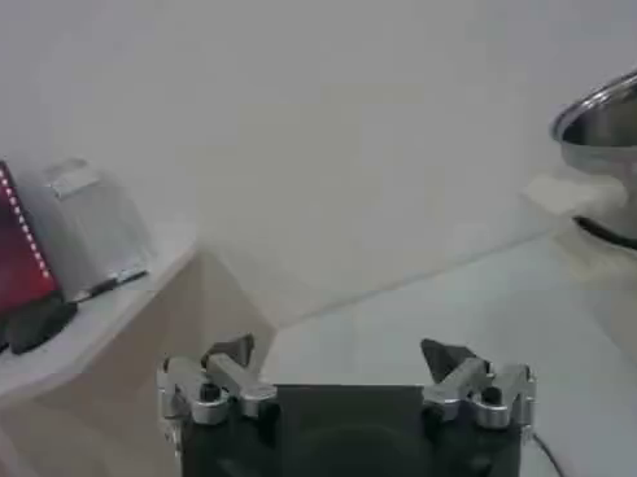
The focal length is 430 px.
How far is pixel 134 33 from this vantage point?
633 mm

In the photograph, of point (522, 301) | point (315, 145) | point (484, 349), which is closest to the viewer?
point (484, 349)

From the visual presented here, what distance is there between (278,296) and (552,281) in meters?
0.43

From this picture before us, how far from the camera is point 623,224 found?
0.30 meters

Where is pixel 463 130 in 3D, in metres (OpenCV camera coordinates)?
(0.212, -0.158, 0.622)

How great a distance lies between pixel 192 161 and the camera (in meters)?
0.69

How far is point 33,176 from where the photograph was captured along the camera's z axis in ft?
2.41

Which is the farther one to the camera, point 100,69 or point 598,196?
point 100,69

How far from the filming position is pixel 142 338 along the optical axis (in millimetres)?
815

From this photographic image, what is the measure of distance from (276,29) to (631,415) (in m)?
0.60

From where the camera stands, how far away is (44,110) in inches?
27.31

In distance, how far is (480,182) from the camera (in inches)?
25.32

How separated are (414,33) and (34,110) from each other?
61.3 cm

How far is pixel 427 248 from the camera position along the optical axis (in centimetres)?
68.7

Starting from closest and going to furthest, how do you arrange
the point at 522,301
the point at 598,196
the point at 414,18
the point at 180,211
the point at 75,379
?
the point at 598,196 → the point at 522,301 → the point at 414,18 → the point at 180,211 → the point at 75,379

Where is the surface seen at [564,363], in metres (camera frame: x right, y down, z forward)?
(0.243, 0.123, 0.419)

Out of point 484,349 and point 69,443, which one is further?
point 69,443

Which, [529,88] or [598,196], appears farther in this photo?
[529,88]

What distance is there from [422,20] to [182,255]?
0.49 m

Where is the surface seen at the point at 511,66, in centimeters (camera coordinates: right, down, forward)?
(26.6, -23.7, 58.7)

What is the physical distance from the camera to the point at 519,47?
578mm

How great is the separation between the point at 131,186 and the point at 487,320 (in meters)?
0.59

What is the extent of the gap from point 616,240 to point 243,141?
514 mm
